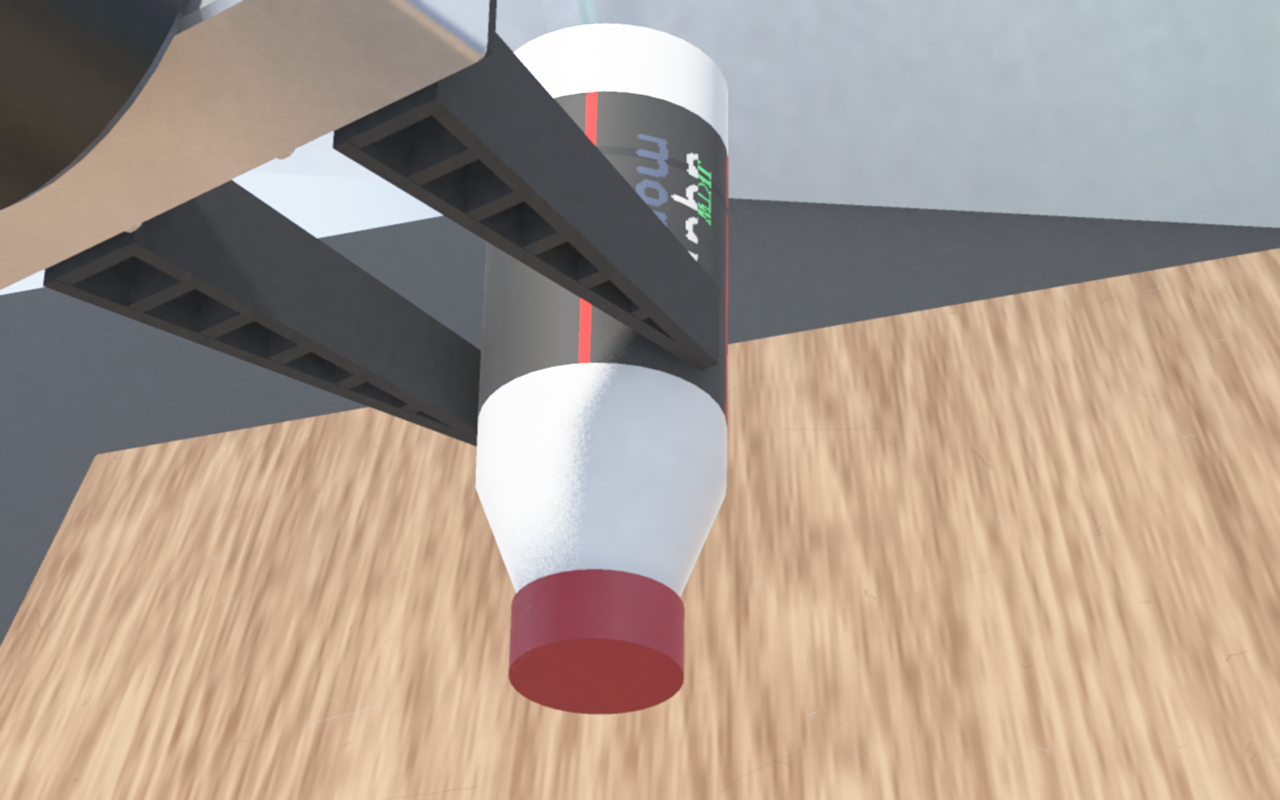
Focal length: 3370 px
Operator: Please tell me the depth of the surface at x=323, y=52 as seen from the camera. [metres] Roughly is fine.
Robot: 0.50
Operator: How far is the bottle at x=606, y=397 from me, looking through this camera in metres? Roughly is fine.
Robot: 0.58
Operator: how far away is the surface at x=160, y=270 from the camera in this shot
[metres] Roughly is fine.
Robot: 0.57
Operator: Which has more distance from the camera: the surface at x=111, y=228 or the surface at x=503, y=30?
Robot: surface at x=503, y=30
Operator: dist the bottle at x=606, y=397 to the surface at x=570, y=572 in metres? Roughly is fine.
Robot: 0.03
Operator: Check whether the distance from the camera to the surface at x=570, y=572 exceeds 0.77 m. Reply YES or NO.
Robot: NO
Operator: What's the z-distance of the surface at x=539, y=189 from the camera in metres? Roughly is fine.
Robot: 0.54
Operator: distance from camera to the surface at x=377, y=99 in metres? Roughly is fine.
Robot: 0.51
